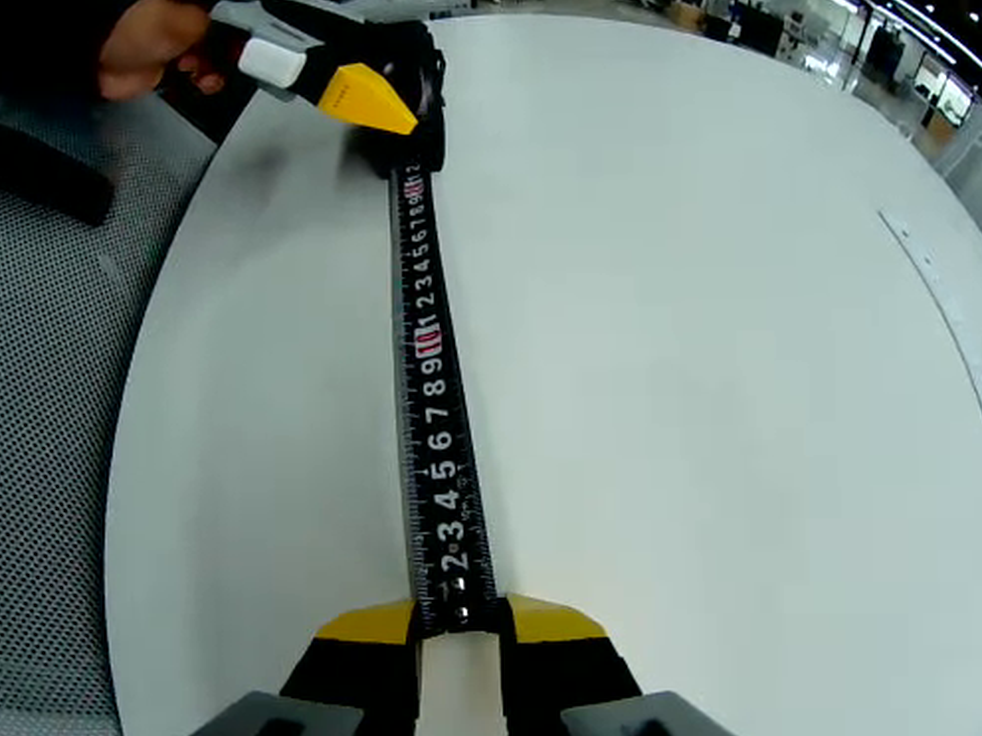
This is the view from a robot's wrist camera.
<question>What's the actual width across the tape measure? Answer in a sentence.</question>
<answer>From the image, the width of the tape measure is estimated at 2.3 cm.</answer>
